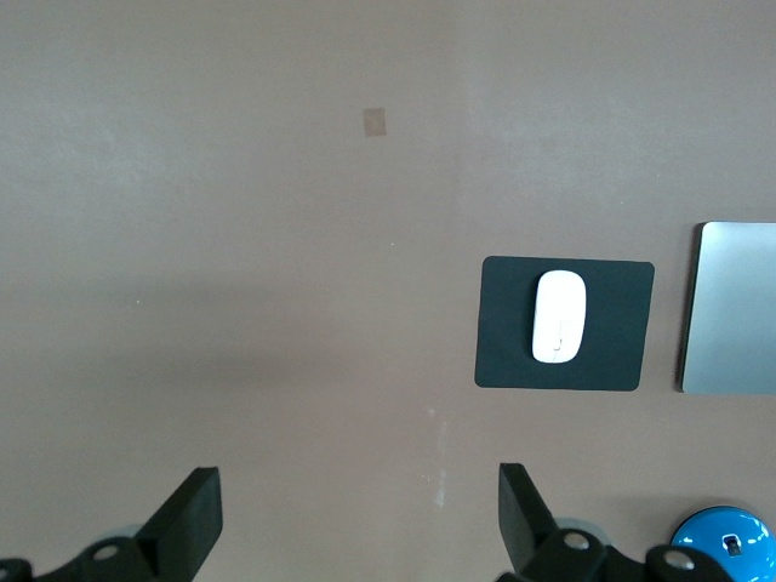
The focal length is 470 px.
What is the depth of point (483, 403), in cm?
58.4
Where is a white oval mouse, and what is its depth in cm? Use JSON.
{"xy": [559, 315], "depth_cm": 55.2}
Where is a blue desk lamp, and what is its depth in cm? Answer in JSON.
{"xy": [724, 546], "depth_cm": 59.9}
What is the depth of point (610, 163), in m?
0.534
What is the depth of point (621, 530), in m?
0.619
